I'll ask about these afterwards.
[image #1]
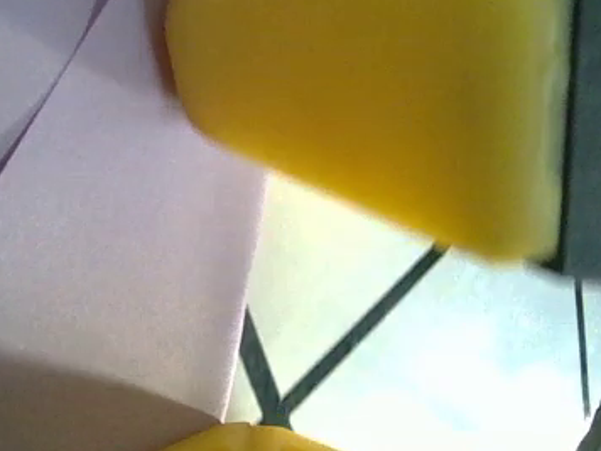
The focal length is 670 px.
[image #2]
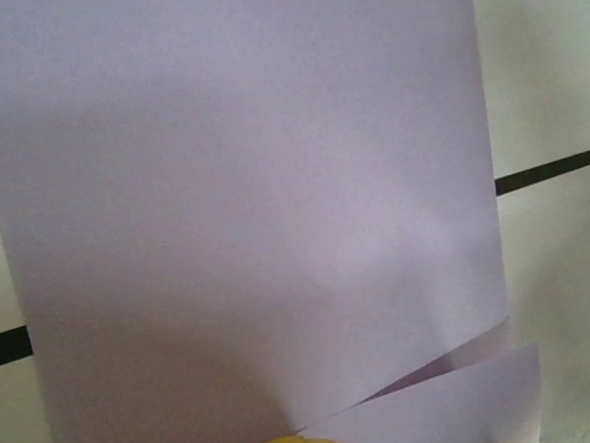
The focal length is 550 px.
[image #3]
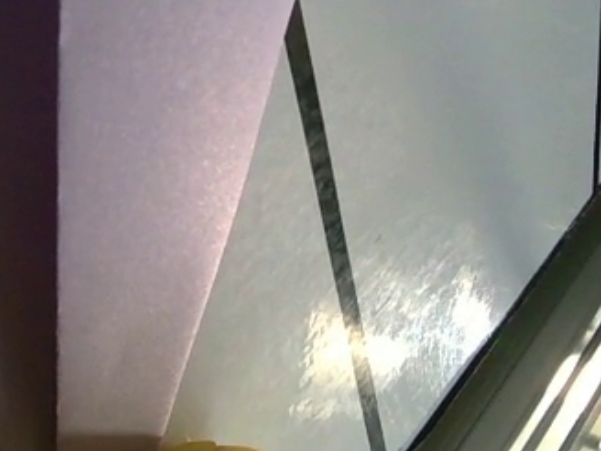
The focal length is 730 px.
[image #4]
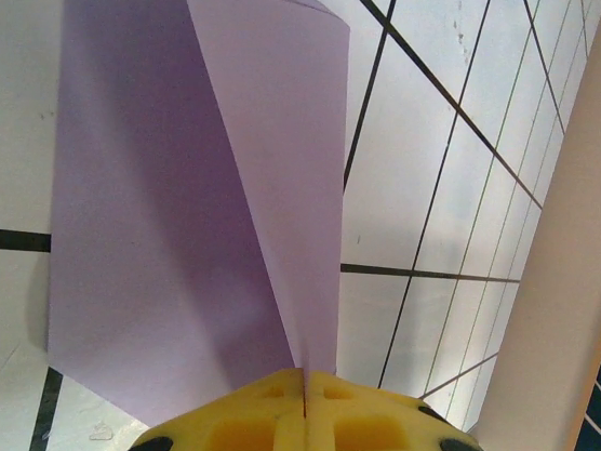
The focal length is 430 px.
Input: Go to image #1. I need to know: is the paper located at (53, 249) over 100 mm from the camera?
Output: No
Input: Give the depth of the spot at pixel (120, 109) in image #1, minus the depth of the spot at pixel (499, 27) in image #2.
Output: -60 mm
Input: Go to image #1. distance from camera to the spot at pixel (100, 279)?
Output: About 73 mm
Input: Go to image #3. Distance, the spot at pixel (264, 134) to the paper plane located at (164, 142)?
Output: About 24 mm
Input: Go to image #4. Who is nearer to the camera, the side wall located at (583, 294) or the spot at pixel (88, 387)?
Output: The spot at pixel (88, 387)
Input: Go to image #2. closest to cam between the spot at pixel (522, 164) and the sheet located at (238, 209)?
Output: The sheet located at (238, 209)
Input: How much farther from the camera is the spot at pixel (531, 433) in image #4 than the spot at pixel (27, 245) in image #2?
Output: 526 mm
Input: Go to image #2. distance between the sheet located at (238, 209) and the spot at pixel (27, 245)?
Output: About 32 mm
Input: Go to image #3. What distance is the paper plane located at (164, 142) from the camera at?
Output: About 66 mm
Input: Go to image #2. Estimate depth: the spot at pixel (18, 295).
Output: About 69 mm
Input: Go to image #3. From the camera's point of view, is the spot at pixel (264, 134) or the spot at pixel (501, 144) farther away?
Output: The spot at pixel (501, 144)
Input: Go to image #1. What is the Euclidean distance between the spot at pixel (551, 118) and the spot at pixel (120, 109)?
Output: About 43 mm
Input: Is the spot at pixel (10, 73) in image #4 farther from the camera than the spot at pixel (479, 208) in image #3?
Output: No
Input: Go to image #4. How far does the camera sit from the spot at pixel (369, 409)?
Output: About 72 mm
